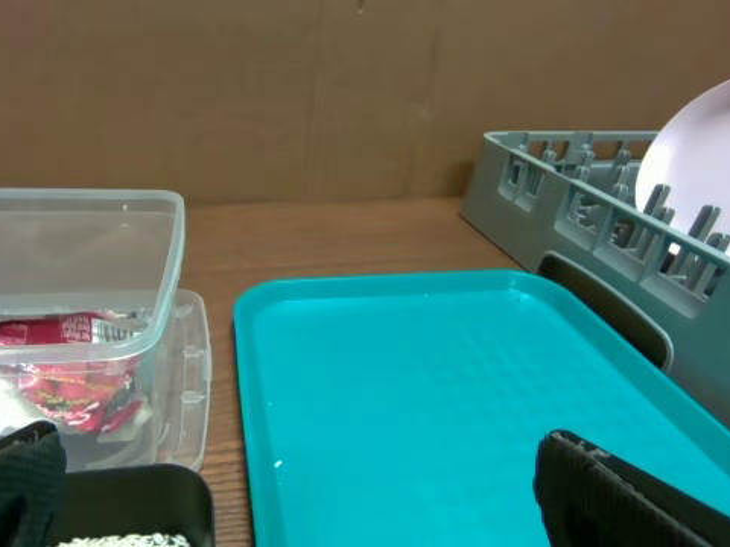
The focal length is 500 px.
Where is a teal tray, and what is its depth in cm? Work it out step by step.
Location: (414, 373)
Opposite edges: (242, 413), (697, 404)
Size in pixels = sqrt((697 - 242)^2 + (413 - 404)^2) = 455 px
Physical size: about 30.6 cm
Depth = focal length * physical size / size in pixels = 500 * 30.6 / 455 = 33.6 cm
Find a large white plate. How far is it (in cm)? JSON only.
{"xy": [718, 151], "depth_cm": 48.6}
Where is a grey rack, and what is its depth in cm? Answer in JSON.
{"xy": [549, 199], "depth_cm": 48.1}
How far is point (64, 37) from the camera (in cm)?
48.9
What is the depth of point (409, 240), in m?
0.555
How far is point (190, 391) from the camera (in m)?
0.329
